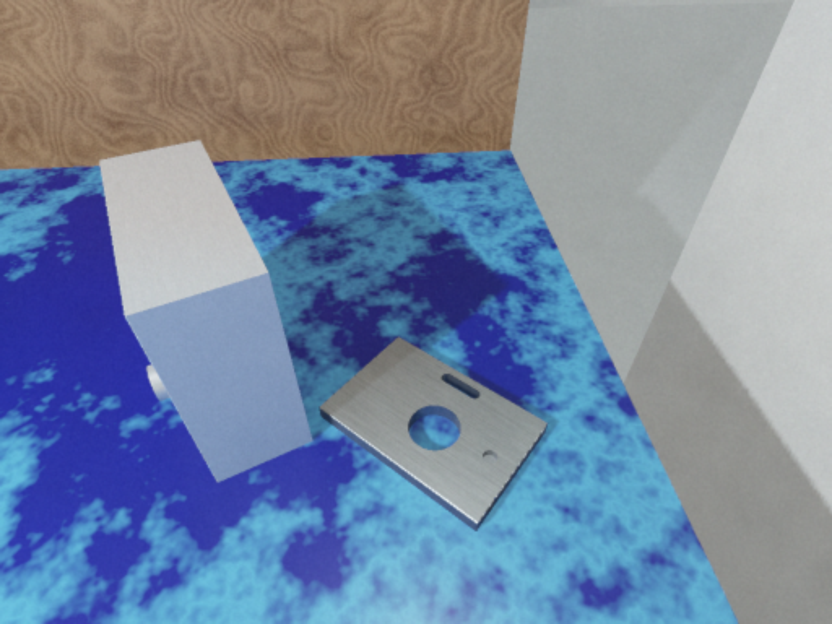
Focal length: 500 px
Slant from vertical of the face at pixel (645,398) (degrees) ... 0
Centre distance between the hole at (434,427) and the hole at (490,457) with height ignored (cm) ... 4.6
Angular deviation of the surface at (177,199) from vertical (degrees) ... 90
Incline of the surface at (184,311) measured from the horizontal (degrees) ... 90
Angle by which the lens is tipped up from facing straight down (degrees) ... 47
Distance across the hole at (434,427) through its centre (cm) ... 4.0
